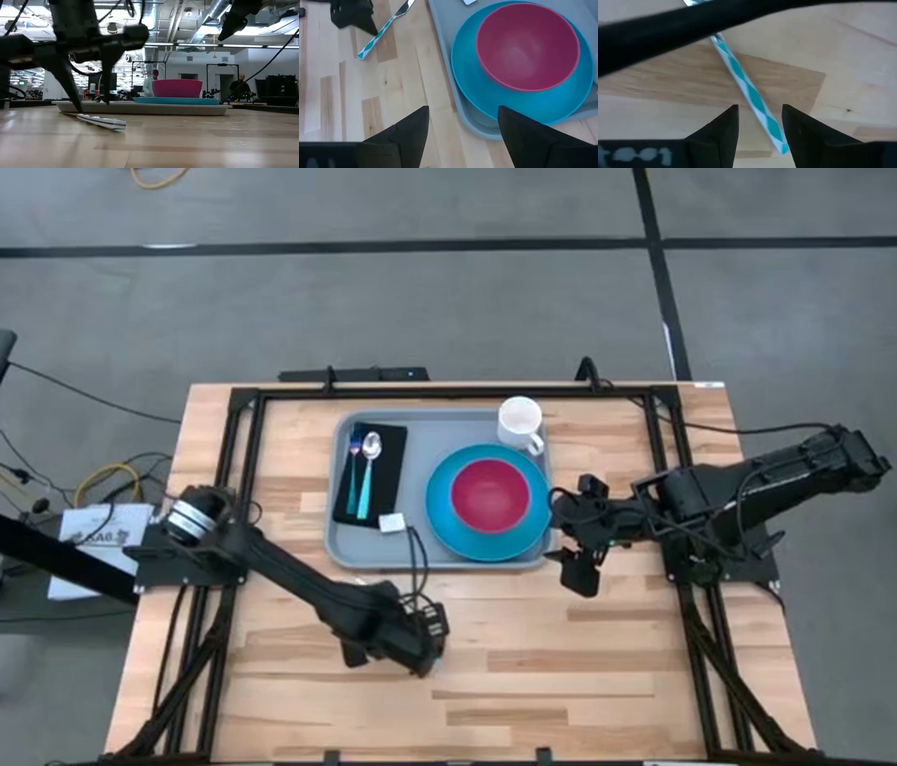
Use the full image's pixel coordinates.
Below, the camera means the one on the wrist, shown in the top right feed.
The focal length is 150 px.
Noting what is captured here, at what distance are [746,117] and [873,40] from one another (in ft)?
0.453

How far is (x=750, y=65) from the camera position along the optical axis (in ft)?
0.390

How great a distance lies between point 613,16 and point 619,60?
2.5cm

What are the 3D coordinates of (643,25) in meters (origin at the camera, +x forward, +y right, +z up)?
(0.088, -0.061, 0.034)

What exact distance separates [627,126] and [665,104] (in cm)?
3.2

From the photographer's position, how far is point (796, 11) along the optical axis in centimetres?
11.3

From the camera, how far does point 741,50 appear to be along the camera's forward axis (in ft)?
0.371

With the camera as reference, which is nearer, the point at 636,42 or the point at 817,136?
the point at 817,136

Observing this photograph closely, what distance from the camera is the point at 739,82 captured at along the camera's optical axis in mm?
116

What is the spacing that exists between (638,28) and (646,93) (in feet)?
0.143

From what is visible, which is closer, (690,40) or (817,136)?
(817,136)

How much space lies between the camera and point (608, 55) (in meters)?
0.088

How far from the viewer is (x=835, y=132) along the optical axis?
0.216 feet

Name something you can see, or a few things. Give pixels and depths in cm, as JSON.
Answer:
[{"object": "teal-and-white handle", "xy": [747, 90], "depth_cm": 11.9}]

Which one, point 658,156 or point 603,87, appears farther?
point 603,87

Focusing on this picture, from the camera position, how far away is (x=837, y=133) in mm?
66

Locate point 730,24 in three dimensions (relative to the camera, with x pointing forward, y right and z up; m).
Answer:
(0.102, -0.011, 0.040)

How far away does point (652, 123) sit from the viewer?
0.116m
